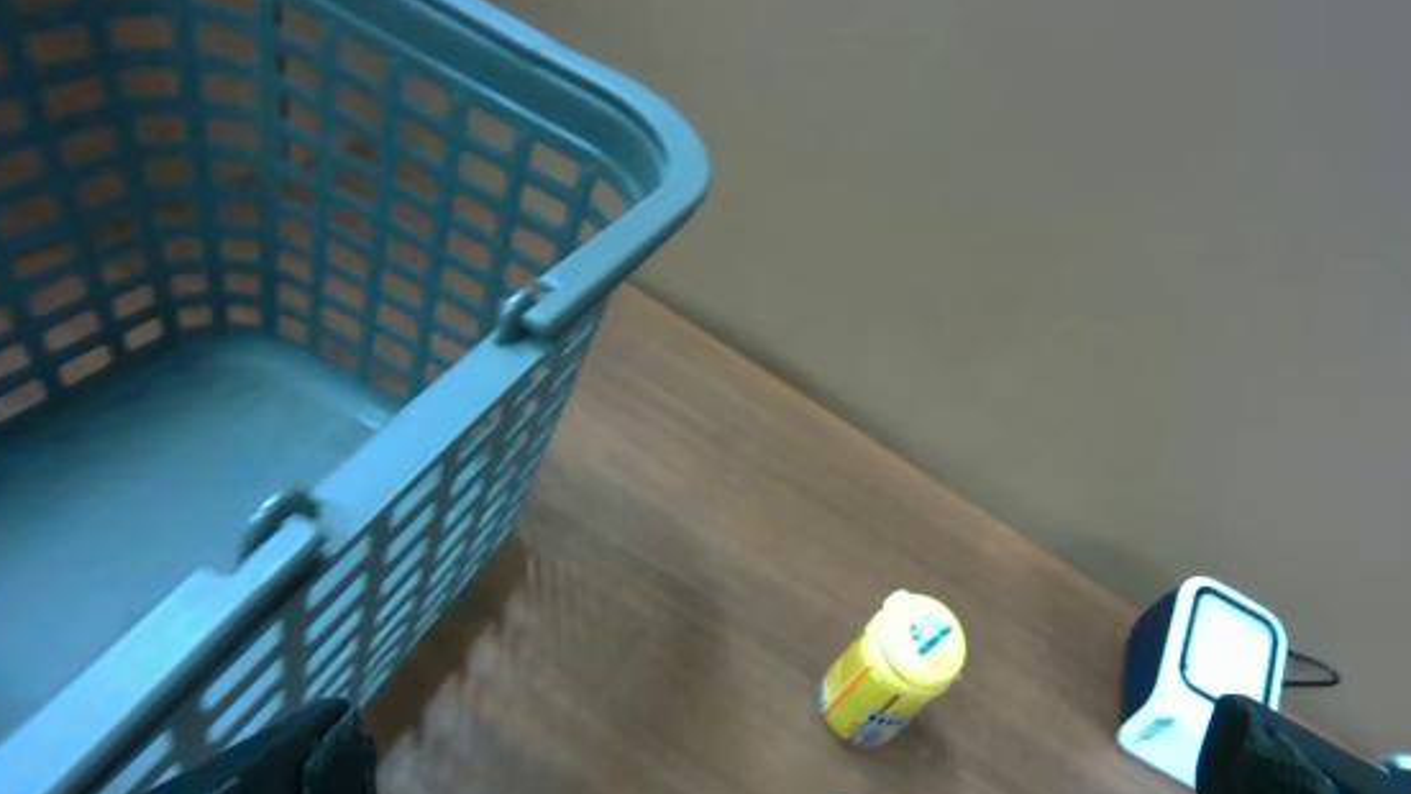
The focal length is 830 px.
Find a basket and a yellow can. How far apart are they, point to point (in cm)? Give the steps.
Basket: pixel (329, 193), depth ≈ 43.9 cm
Yellow can: pixel (897, 667), depth ≈ 45.1 cm
Gap in the image plane ≈ 39.7 cm
Depth gap = 45.1 - 43.9 = 1.2 cm
Total distance = sqrt(gap in the image plane^2 + depth gap^2) = sqrt(39.7^2 + 1.2^2) = 39.7 cm
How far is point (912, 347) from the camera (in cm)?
67.1
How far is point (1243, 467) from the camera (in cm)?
61.1
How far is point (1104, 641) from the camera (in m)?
0.653
